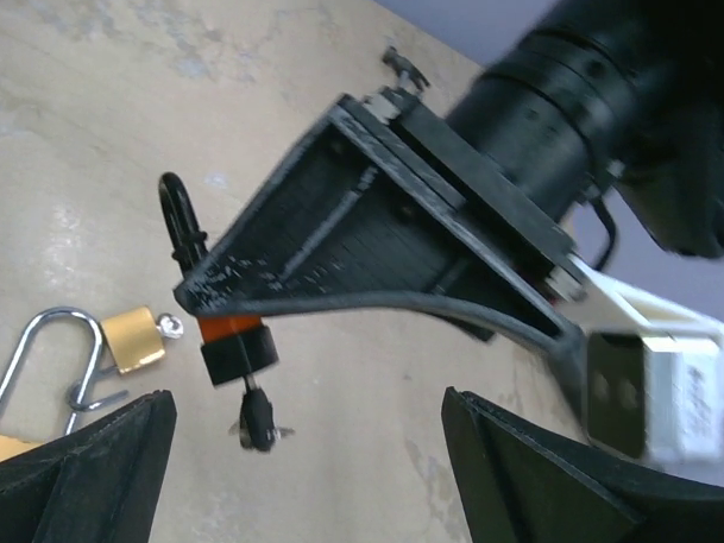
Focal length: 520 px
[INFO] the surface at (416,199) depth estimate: 15.5 centimetres
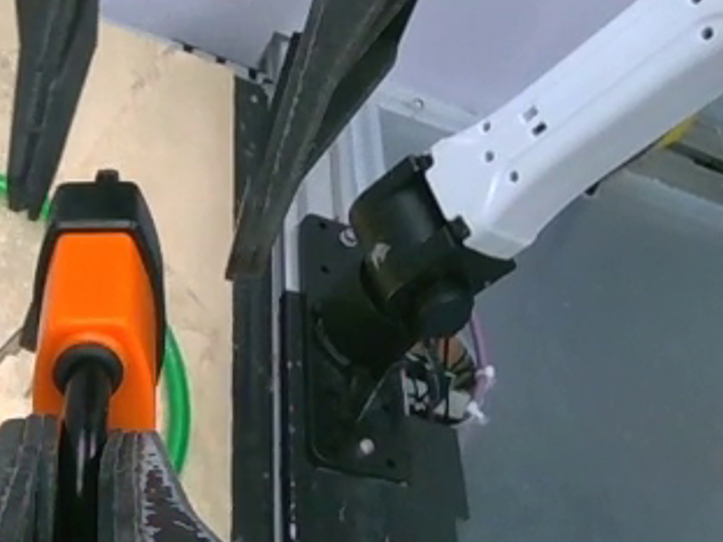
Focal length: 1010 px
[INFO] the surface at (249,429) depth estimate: 61.4 centimetres
